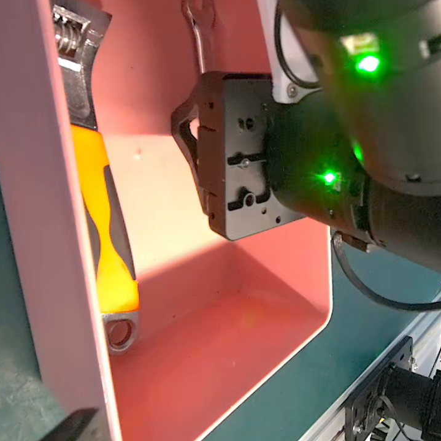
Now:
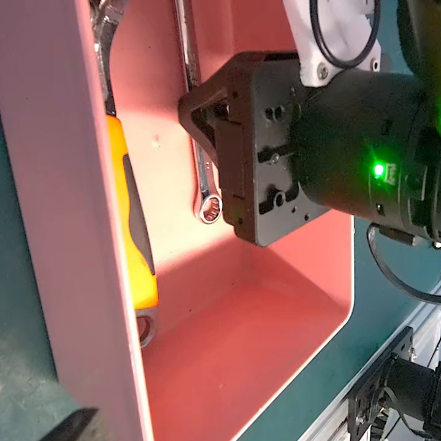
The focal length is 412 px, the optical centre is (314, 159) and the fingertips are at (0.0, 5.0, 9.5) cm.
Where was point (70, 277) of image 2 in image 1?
[48, 275]
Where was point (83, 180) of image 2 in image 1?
[54, 182]
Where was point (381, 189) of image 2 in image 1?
[331, 195]
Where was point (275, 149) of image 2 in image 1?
[247, 156]
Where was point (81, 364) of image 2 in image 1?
[59, 362]
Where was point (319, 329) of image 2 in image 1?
[298, 332]
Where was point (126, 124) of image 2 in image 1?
[107, 138]
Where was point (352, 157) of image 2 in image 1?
[309, 166]
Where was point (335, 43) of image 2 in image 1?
[301, 67]
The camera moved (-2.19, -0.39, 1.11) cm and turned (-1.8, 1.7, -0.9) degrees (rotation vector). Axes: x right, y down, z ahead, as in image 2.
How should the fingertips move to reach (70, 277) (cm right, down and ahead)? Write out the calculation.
Same point in image 1: (48, 275)
Lens distortion: small
Corrected for the turn = (48, 275) rotated by (1.8, -1.7, 0.9) degrees = (31, 259)
Disparity in x = 31 - 70 = -39 px
Pixels from centre = 31 - 314 = -283 px
Depth = (focal length * move right - pixels from centre * move ahead) / disparity = (412 * (-2.19) - (-283) * 1.11) / (-39) = (-902.28 - (-314.13)) / (-39) = -588.15 / (-39) = 15.1 cm
Right of the camera ~ -9.0 cm
Down from the camera ~ 4.0 cm
From the fingertips = (right, down, depth) - fingertips = (-9.0, 4.0, 15.1) - (0.0, 5.0, 9.5) = (-9.0, -1.0, 5.6) cm
Is that point where the fingertips would close? no
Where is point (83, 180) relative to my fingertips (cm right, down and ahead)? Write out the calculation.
Same point in image 1: (54, 182)
Lens distortion: small
Corrected for the turn = (54, 182) rotated by (1.8, -1.7, 0.9) degrees = (37, 165)
Disparity in x = 37 - 83 = -46 px
Pixels from centre = 37 - 314 = -277 px
Depth = (focal length * move right - pixels from centre * move ahead) / disparity = (412 * (-2.19) - (-277) * 1.11) / (-46) = (-902.28 - (-307.47)) / (-46) = -594.81 / (-46) = 12.9 cm
Right of the camera = (x - centre x) * depth / focal length = (83 - 314) * 12.9 / 412 = -7.2 cm
Down from the camera = (y - centre y) * depth / focal length = (180 - 159) * 12.9 / 412 = 0.7 cm
From the fingertips = (right, down, depth) - fingertips = (-7.2, 0.7, 12.9) - (0.0, 5.0, 9.5) = (-7.2, -4.3, 3.4) cm
Is that point where the fingertips would close? no
